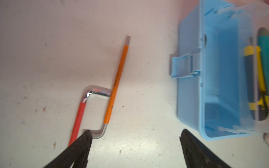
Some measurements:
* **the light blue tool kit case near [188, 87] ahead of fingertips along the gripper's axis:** 0.114 m
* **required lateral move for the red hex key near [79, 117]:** left
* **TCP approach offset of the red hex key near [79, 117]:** 0.068 m
